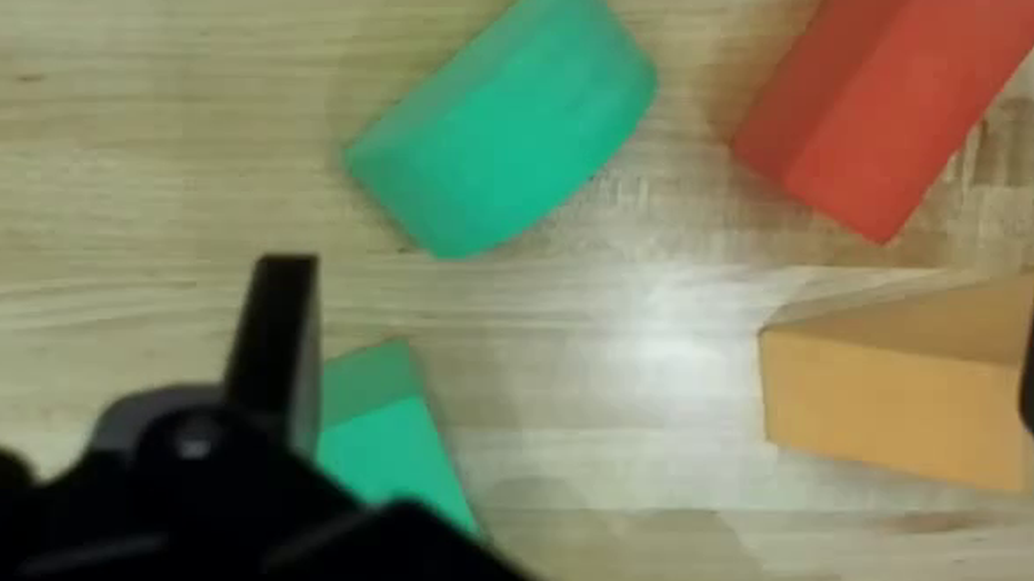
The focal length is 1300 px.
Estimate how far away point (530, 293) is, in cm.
36.9
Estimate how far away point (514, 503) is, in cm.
38.7
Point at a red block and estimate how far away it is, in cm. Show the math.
Pixel: (896, 85)
Edge pixels: (810, 18), (967, 133)
Size in pixels = sqrt((967 - 810)**2 + (133 - 18)**2) = 195 px
True size ~ 5.1 cm
Distance = focal length * true size / size in pixels = 1300 * 5.1 / 195 = 34.0 cm
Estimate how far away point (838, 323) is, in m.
0.376
